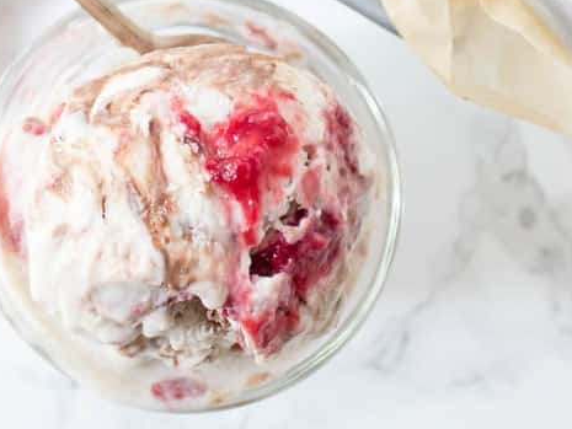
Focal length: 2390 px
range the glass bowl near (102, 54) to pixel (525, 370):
11.5 centimetres
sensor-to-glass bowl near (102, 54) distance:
52.3 centimetres
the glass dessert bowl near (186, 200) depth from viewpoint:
46.9 centimetres
